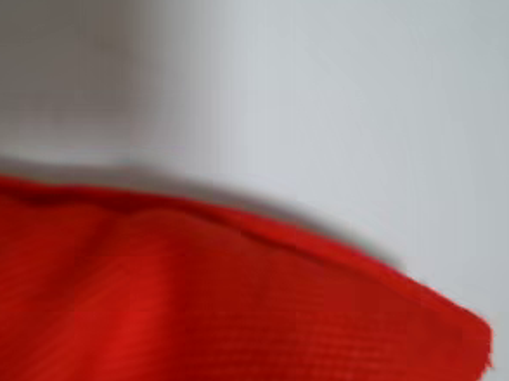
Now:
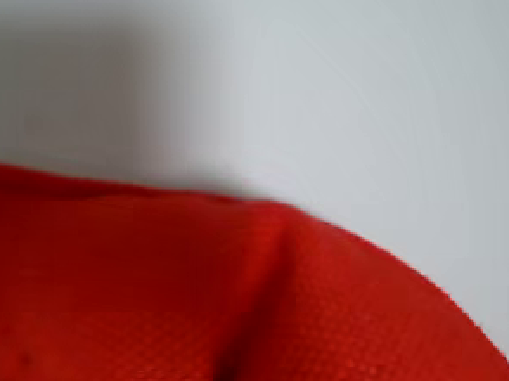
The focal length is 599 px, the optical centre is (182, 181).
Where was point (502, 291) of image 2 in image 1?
[506, 224]
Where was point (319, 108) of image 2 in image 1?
out of view
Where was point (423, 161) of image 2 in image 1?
[458, 70]
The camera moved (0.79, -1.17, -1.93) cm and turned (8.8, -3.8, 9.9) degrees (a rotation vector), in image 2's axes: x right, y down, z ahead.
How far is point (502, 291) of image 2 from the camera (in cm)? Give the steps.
Match in image 1: (506, 224)
Lens distortion: small
Without the rotation = (506, 224) rotated by (-8.8, 3.8, -9.9) degrees = (576, 258)
Disparity in x = 576 - 502 = 74 px
Pixels from centre = 576 - 182 = 394 px
Depth = (focal length * move right - pixels from centre * move ahead) / disparity = (599 * 0.79 - 394 * (-1.93)) / 74 = (473.21 - (-760.42)) / 74 = 1233.63 / 74 = 16.7 cm
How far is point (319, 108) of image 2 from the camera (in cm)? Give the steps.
Match in image 1: out of view, so can't triangulate
Depth ≈ 17.0 cm
